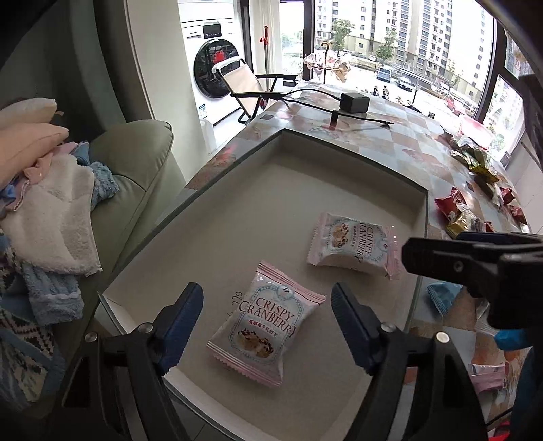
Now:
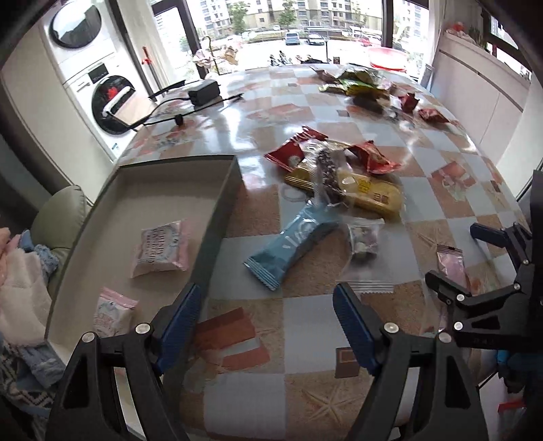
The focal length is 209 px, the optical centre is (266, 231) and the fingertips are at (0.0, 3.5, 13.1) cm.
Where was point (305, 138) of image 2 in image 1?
[459, 200]
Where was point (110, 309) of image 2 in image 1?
[285, 298]
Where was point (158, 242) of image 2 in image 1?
[366, 239]
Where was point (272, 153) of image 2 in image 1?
[438, 200]
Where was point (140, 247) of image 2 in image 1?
[338, 235]
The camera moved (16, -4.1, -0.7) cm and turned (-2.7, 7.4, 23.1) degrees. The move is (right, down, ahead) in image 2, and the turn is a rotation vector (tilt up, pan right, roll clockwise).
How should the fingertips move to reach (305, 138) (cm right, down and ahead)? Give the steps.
Same point in image 1: (459, 200)
Lens distortion: too large to triangulate
Depth ≈ 23.7 cm
Right of the camera ≈ 4.8 cm
Down from the camera ≈ -11.5 cm
Offset = (right, down, depth) - fingertips = (4.8, -11.5, 23.7) - (0.0, 3.5, 13.1) = (4.8, -15.0, 10.6) cm
Between the fingers? no
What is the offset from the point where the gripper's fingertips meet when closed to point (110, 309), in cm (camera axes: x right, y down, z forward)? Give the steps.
Same point in image 1: (285, 298)
Lens distortion: too large to triangulate
Depth ≈ 14.9 cm
Right of the camera ≈ -15.0 cm
Down from the camera ≈ 7.5 cm
Offset = (right, down, depth) - fingertips = (-15.0, 7.5, 14.9) - (0.0, 3.5, 13.1) = (-15.0, 4.0, 1.8) cm
Between the fingers? no
